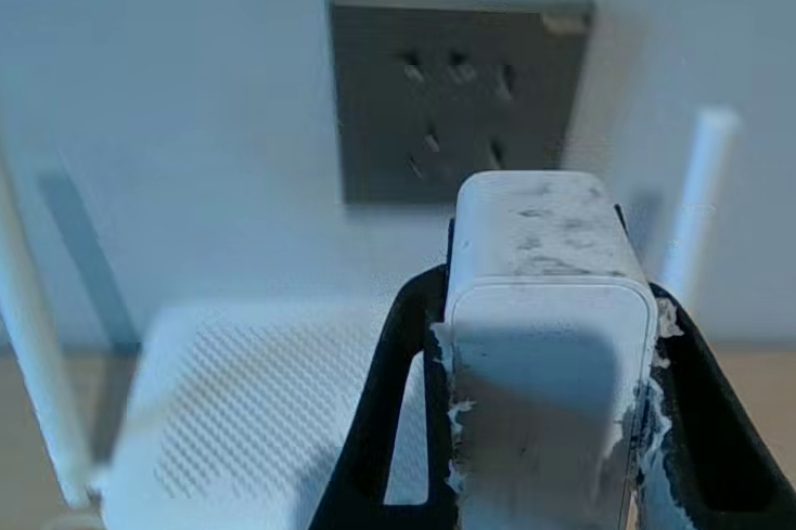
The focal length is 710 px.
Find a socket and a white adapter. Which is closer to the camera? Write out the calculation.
Socket: at (459, 95), depth: about 26.1 cm
White adapter: at (549, 415), depth: about 10.7 cm
Comparison: 10.7 < 26.1
Closer to the camera: white adapter
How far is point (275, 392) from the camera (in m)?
0.32
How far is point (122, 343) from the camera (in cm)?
36.2
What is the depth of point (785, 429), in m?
0.37
